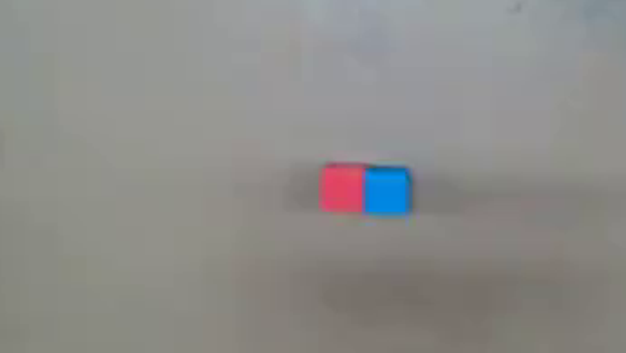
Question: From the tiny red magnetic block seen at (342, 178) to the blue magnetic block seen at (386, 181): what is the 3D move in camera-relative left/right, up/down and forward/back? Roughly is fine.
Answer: Right by 35 millimetres, down by 3 millimetres, back by 2 millimetres.

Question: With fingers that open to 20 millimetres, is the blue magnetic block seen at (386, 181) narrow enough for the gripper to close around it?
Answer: No.

